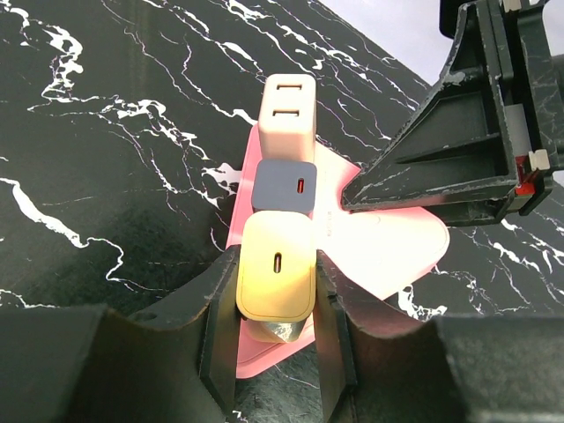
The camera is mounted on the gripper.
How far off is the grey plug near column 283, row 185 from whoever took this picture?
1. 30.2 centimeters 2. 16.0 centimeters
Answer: 2.
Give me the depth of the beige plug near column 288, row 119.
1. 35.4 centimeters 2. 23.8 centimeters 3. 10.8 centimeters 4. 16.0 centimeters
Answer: 4.
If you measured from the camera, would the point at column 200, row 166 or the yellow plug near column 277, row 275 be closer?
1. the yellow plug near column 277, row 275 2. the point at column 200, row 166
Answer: 1.
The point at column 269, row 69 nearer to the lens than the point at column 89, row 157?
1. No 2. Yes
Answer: 1.
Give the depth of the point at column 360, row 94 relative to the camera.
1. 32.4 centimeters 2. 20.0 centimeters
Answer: 1.
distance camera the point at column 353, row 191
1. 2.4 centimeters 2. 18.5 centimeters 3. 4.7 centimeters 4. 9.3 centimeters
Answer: 2.
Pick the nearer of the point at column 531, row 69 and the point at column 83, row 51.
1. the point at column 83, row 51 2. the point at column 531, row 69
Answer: 2.
